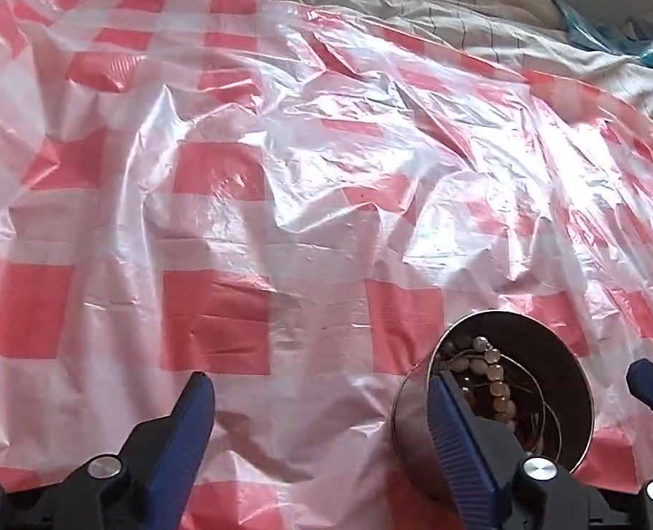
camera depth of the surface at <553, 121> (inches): 20.0
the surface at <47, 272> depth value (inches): 7.6
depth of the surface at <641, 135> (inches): 23.1
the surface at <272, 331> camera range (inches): 8.6
